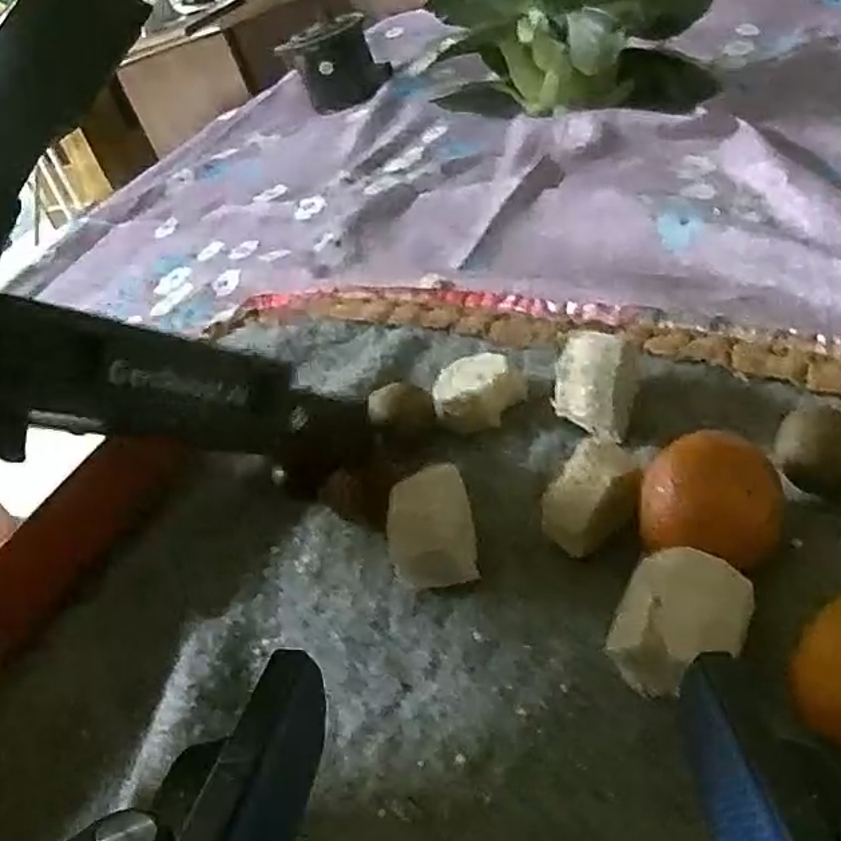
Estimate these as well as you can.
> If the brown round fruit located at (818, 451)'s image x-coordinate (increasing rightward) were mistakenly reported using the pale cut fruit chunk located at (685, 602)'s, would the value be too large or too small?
Too small
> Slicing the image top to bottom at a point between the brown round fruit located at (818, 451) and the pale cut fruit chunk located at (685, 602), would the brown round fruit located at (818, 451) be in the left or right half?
Right
